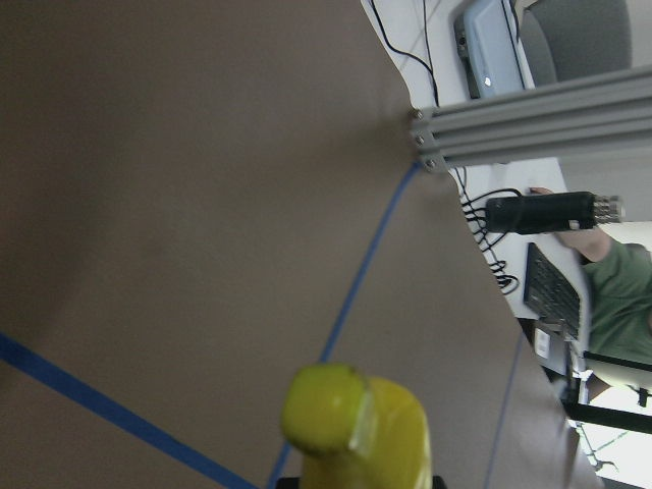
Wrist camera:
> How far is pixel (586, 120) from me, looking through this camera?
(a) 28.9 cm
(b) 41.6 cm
b
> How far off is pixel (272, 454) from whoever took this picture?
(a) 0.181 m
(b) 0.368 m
b
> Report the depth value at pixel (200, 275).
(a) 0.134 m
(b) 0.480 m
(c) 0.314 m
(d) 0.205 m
c
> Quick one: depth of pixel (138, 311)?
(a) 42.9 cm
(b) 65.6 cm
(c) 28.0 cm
c
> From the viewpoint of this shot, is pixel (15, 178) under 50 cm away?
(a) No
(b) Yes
b
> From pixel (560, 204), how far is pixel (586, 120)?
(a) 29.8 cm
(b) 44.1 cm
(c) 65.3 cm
b
